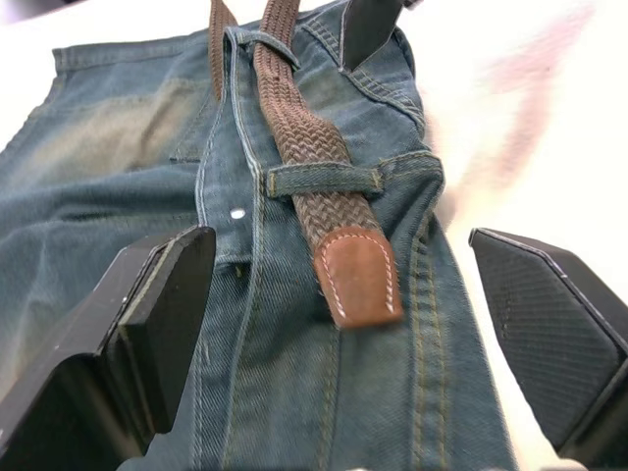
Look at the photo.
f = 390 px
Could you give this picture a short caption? Braided belt threaded through blue denim
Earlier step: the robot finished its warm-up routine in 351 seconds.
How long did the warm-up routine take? The warm-up routine took 351 seconds.
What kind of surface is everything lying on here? It's lying on a pale, whitish surface with a blurry pinkish patch.
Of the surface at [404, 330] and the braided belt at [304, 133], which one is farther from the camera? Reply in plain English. That would be the braided belt at [304, 133].
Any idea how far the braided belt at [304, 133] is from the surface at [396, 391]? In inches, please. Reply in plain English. Straight line: 4.4in.
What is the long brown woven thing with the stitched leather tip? Belt
